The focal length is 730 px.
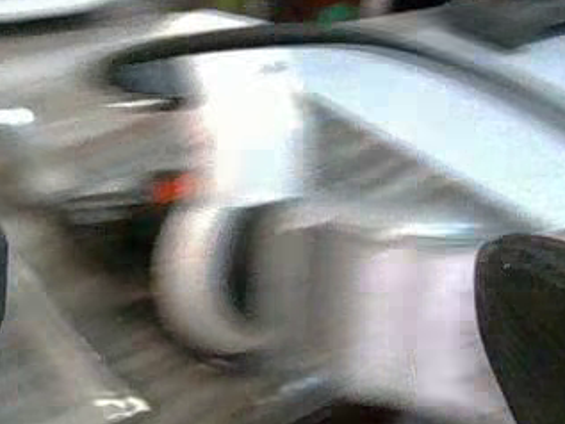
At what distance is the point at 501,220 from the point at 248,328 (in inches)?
8.48

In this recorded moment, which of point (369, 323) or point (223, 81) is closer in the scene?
point (369, 323)

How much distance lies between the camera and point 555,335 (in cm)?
8.9

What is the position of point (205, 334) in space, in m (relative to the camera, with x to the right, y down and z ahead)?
(-0.028, 0.043, 0.257)

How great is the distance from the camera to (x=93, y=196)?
1.032ft

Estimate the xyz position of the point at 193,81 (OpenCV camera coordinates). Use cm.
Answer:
(-3.2, -4.7, 25.9)

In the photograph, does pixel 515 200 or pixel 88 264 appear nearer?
pixel 88 264

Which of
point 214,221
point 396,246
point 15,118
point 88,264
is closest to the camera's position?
point 396,246

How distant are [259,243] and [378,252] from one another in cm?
5.2

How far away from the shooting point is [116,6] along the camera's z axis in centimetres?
63.9

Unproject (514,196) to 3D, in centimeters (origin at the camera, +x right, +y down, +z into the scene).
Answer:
(13.5, -0.9, 44.5)

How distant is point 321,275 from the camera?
0.727 ft

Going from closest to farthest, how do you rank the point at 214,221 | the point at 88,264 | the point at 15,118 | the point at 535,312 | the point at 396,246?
the point at 535,312, the point at 396,246, the point at 214,221, the point at 88,264, the point at 15,118

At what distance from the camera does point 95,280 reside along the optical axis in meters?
0.310

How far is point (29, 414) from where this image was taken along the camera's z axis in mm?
247

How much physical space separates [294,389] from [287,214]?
0.270ft

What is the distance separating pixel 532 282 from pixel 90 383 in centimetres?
20.5

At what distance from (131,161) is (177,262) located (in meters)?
0.160

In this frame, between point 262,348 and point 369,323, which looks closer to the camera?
point 369,323

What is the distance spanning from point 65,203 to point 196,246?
13.6 centimetres

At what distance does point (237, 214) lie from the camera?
0.806 ft

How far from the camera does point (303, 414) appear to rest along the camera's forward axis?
0.918ft

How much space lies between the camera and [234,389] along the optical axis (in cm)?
27.5
